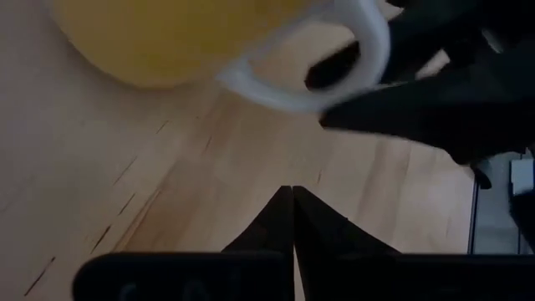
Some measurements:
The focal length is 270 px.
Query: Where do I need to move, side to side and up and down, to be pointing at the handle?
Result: Shift 1.6 centimetres to the right and 6.7 centimetres up.
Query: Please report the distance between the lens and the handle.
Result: Roughly 8.0 centimetres.
